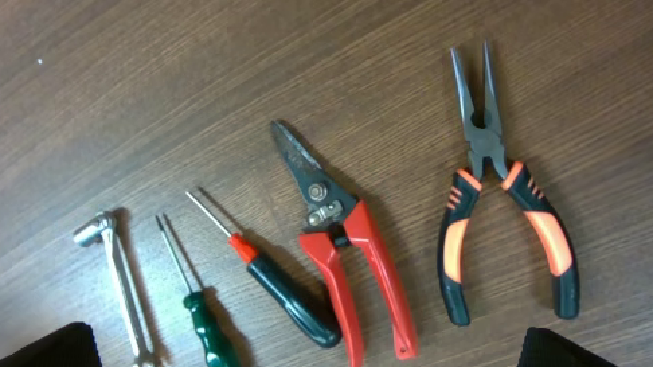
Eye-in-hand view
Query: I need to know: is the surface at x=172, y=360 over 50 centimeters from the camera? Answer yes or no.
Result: no
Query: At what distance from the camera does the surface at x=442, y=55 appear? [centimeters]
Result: 27.4 centimeters
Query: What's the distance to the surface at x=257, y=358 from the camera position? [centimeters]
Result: 30.5 centimeters
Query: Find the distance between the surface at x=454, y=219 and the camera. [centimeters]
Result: 25.5 centimeters
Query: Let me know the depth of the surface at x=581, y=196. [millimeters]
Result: 254 millimeters
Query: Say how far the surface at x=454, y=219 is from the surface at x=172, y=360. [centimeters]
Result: 23.1 centimeters
